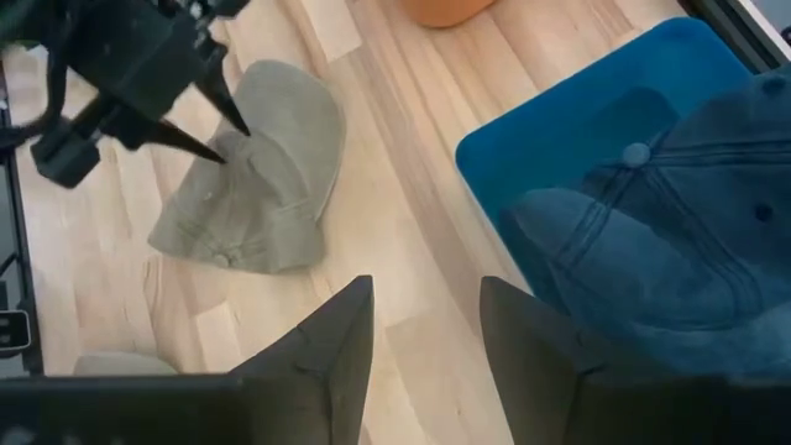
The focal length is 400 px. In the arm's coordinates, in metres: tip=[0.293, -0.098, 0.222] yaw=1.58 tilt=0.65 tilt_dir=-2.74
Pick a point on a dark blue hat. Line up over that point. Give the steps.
Dark blue hat: at (669, 235)
Spot straight below the gripper: (485, 311)
Error right in the image ≈ 0.112 m
Error up in the image ≈ 0.041 m
Image right, in the arm's axes = (cos(yaw), sin(yaw)) = (cos(1.58), sin(1.58)) = (-0.009, 1.000)
Image up, in the arm's axes = (-sin(yaw), cos(yaw)) = (-1.000, -0.009)
Move = error right × image right + error up × image up = 0.112 × (-0.009, 1.000) + 0.041 × (-1.000, -0.009) = (-0.042, 0.112) m
Target = tip + move = (0.293, -0.098) + (-0.042, 0.112) = (0.251, 0.014) m
Length of the move = √((-0.042)² + 0.112²) = 0.120 m
Already lined up (within 0.02 m)? 0.120 ≥ 0.02, so no
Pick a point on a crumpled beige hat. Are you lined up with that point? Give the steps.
Crumpled beige hat: at (267, 173)
Spot straight below the gripper: (485, 311)
Error right in the image ≈ -0.175 m
Error up in the image ≈ 0.116 m
Image right, in the arm's axes = (cos(yaw), sin(yaw)) = (cos(1.58), sin(1.58)) = (-0.009, 1.000)
Image up, in the arm's axes = (-sin(yaw), cos(yaw)) = (-1.000, -0.009)
Move = error right × image right + error up × image up = -0.175 × (-0.009, 1.000) + 0.116 × (-1.000, -0.009) = (-0.114, -0.176) m
Target = tip + move = (0.293, -0.098) + (-0.114, -0.176) = (0.179, -0.274) m
Length of the move = √((-0.114)² + (-0.176)²) = 0.210 m
Lined up (within 0.02 m)? 0.210 ≥ 0.02, so no
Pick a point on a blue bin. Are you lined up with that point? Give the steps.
Blue bin: at (558, 111)
Spot straight below the gripper: (485, 311)
Error right in the image ≈ 0.064 m
Error up in the image ≈ 0.147 m
Image right, in the arm's axes = (cos(yaw), sin(yaw)) = (cos(1.58), sin(1.58)) = (-0.009, 1.000)
Image up, in the arm's axes = (-sin(yaw), cos(yaw)) = (-1.000, -0.009)
Move = error right × image right + error up × image up = 0.064 × (-0.009, 1.000) + 0.147 × (-1.000, -0.009) = (-0.148, 0.063) m
Target = tip + move = (0.293, -0.098) + (-0.148, 0.063) = (0.145, -0.035) m
Length of the move = √((-0.148)² + 0.063²) = 0.161 m
Lined up (within 0.02 m)? 0.161 ≥ 0.02, so no
